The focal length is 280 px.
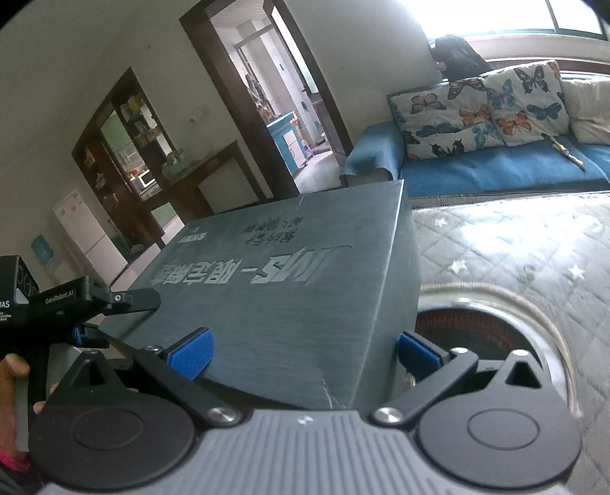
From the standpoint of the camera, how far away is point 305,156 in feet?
11.565

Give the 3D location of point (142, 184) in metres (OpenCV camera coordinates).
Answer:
(-2.681, -1.308, 3.987)

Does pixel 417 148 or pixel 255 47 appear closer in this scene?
pixel 417 148

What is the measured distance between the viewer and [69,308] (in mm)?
163

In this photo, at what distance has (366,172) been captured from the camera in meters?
1.196

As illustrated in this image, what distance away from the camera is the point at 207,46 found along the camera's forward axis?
5.572 feet

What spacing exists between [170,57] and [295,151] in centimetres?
186.4

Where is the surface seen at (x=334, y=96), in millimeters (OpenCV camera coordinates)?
(213, -1186, 1745)

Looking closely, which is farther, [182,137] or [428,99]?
[182,137]

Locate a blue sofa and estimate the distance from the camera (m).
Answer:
(496,168), 1.067 m

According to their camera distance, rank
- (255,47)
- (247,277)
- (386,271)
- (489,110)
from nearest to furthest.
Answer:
(386,271)
(247,277)
(489,110)
(255,47)

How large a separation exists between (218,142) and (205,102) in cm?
39.5

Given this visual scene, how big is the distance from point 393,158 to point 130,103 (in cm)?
277.9

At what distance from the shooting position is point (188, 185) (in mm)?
1800

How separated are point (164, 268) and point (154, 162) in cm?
325.4

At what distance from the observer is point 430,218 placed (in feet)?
1.480

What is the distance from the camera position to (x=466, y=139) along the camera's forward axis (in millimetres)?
1287

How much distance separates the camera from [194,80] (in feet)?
6.243
